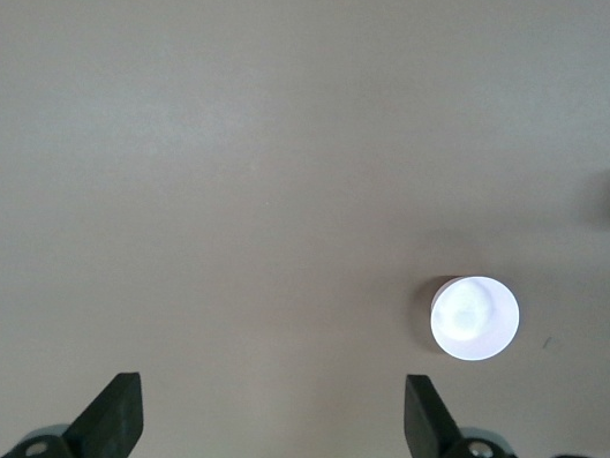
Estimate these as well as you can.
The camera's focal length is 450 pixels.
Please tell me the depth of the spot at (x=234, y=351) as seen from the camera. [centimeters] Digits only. 66.2
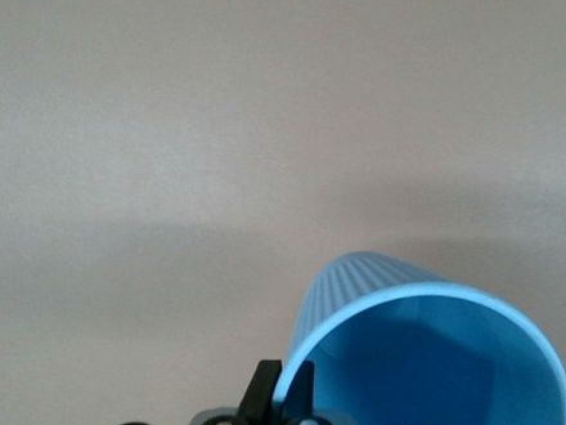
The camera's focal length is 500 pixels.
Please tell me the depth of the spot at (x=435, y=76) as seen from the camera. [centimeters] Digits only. 34.8
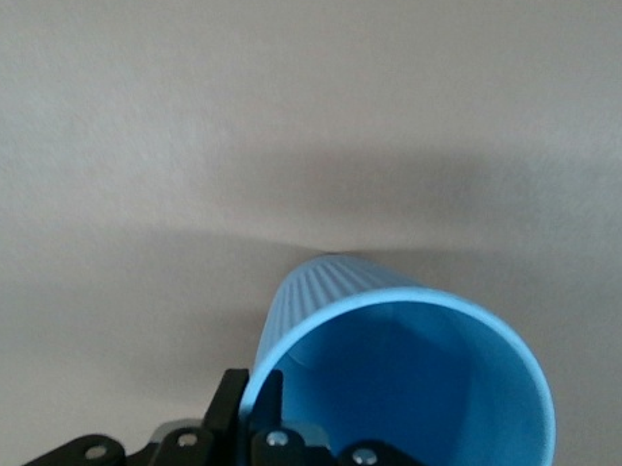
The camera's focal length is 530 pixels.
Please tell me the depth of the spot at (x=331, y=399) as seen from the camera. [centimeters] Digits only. 22.8
